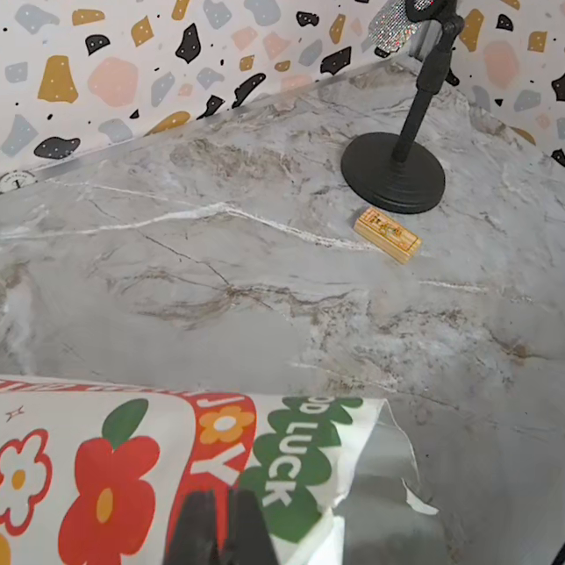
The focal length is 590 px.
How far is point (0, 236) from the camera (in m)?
0.531
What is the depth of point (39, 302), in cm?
48.8
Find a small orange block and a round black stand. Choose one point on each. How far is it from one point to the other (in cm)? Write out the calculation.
Small orange block: at (389, 235), depth ≈ 57.6 cm
Round black stand: at (394, 178), depth ≈ 63.0 cm
Gap in the image plane ≈ 5.7 cm
Depth gap = 63.0 - 57.6 = 5.4 cm
Total distance = √(gap in the image plane² + depth gap²) = √(5.7² + 5.4²) = 7.9 cm
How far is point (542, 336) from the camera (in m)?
0.529
